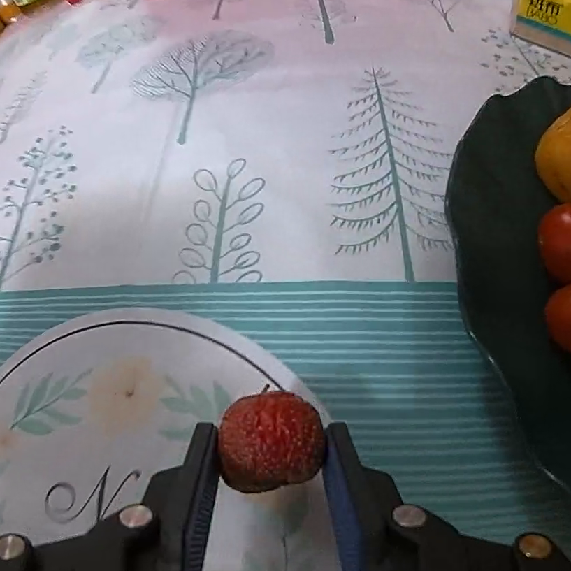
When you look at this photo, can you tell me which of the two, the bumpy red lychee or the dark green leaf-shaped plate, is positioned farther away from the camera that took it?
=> dark green leaf-shaped plate
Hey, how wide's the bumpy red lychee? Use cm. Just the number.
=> 2.8
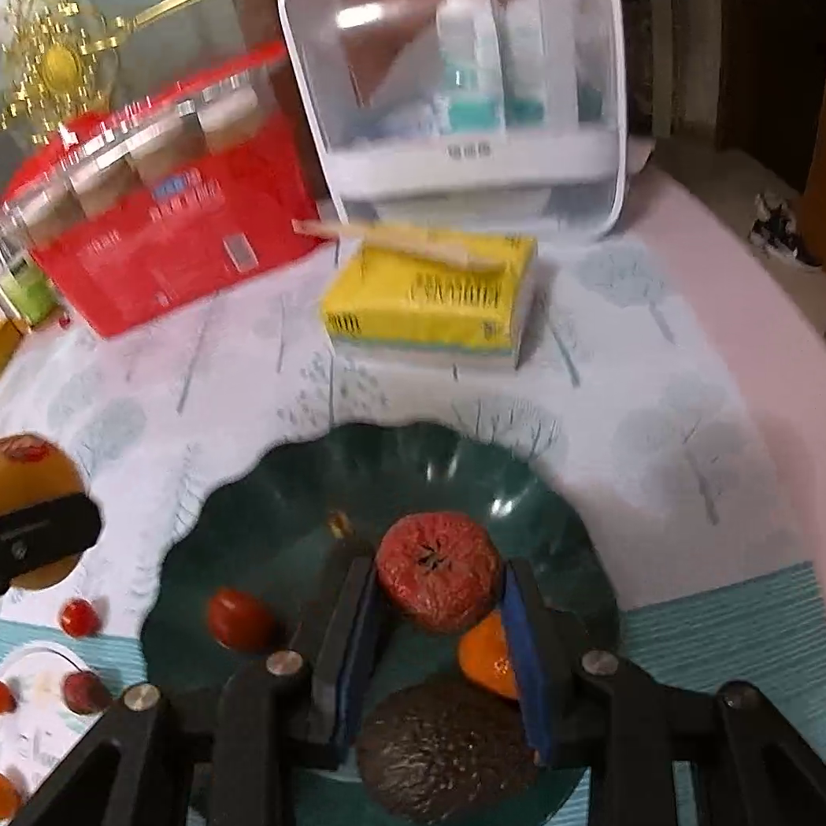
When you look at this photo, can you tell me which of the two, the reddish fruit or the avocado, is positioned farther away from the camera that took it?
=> avocado
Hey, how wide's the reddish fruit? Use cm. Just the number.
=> 3.2
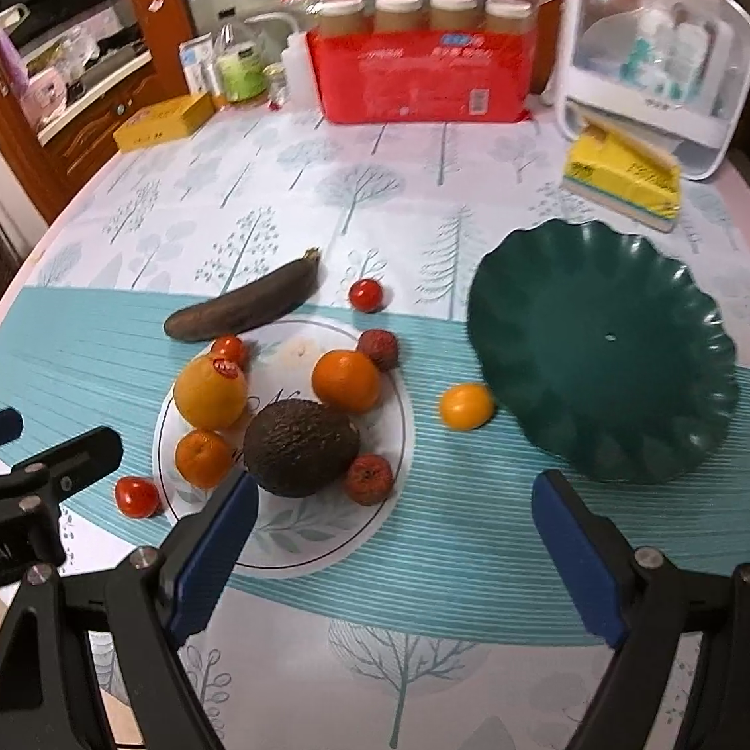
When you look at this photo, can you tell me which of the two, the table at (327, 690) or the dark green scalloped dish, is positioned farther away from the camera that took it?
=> dark green scalloped dish
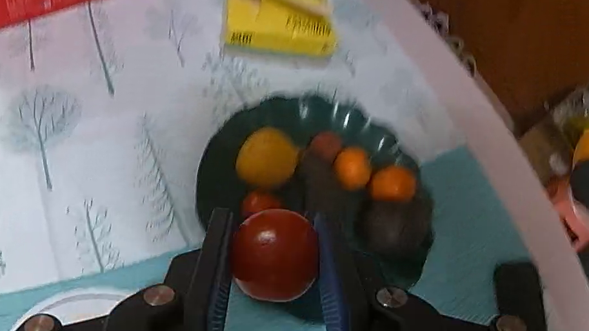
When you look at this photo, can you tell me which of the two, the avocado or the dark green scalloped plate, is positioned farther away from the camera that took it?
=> dark green scalloped plate
